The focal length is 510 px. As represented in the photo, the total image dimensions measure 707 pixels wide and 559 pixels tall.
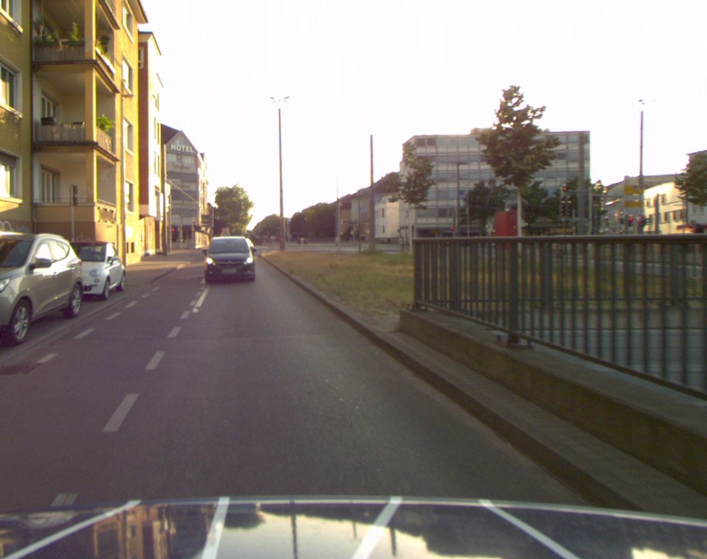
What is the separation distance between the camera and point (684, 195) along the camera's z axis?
31333mm

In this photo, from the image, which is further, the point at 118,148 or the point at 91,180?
the point at 118,148

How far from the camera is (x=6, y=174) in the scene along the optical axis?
1606 centimetres

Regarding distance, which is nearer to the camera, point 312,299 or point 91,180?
point 312,299

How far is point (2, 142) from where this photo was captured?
15270 millimetres

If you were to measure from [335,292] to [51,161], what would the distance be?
1499cm

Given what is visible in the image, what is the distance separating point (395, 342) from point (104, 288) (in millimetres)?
7692

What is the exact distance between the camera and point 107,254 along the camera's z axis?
41.0 ft

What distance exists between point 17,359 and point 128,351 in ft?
5.15

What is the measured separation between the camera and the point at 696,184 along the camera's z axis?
101 feet

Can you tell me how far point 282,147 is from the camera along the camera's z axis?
1828 inches

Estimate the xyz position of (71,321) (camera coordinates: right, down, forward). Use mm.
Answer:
(-5439, 857, 8953)

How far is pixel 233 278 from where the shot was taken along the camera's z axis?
17.0 m

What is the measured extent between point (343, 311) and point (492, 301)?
5.78 m

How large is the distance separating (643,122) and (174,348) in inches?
2310

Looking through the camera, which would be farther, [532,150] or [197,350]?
[532,150]

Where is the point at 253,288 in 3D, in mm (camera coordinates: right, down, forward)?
(-3376, 296, 16591)

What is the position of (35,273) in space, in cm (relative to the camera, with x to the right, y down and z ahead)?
(-493, -7, 702)

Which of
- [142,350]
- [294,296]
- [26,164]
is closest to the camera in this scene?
[142,350]

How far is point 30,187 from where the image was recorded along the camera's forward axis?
58.2 feet

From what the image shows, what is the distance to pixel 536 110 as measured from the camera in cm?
1759

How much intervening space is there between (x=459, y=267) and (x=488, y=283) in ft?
2.33

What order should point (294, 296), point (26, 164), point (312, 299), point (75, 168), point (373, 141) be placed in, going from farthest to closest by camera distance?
point (373, 141) > point (75, 168) > point (26, 164) > point (294, 296) > point (312, 299)
